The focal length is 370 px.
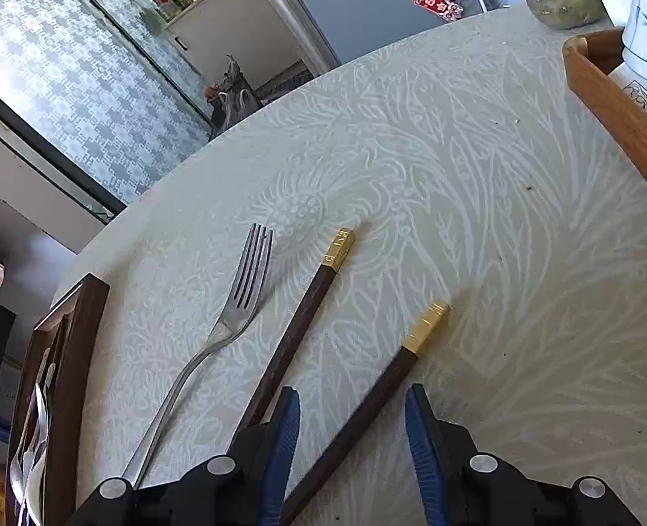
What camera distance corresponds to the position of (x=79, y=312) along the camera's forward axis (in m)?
0.29

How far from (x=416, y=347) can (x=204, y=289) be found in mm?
150

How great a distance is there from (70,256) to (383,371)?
2.744 ft

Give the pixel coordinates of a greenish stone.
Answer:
(564, 0)

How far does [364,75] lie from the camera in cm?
28.5

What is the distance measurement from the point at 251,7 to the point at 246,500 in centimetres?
211.9

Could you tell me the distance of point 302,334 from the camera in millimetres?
167

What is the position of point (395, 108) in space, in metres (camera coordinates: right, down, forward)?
(0.047, -0.105, 0.233)

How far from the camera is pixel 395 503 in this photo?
10.6 centimetres

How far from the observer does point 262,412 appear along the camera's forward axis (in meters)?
0.15

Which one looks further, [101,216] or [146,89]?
[146,89]

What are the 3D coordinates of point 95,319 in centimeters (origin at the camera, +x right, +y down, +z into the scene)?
(-21.9, 4.8, 30.3)

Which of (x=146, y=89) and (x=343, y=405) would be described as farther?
(x=146, y=89)

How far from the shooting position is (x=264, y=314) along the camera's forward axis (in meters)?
0.19

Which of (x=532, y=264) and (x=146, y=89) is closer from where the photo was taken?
(x=532, y=264)

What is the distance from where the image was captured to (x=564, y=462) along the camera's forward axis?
85mm

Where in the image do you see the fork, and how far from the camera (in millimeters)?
(208,350), 194 millimeters

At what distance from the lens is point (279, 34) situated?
1.74m

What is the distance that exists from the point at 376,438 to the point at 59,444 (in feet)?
0.86
